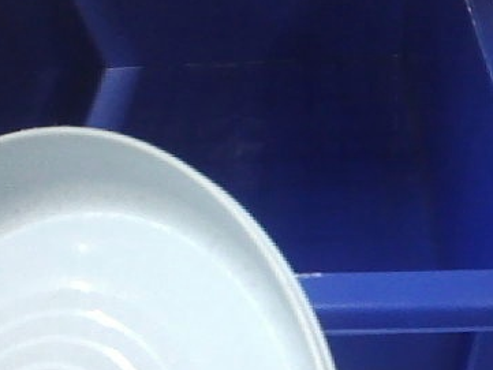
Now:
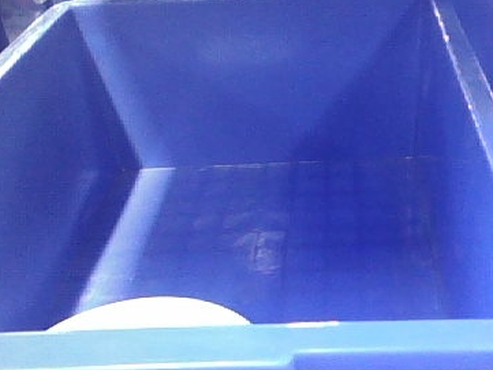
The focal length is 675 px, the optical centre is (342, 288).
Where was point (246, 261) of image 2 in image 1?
[222, 175]
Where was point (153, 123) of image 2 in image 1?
[115, 16]
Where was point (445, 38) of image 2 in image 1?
out of view
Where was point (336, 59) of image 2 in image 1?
out of view
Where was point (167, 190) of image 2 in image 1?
[135, 92]
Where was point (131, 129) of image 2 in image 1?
[91, 22]
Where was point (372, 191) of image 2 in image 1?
[357, 96]
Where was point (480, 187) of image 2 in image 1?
[477, 105]
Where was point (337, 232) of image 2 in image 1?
[320, 143]
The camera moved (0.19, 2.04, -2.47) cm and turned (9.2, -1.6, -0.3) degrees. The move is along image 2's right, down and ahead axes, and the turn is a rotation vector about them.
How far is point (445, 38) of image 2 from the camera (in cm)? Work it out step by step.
Same point in image 1: out of view, so can't triangulate
Depth by eye ≈ 49.4 cm
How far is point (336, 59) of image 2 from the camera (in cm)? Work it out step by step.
Same point in image 1: out of view, so can't triangulate
Depth by eye ≈ 62.4 cm
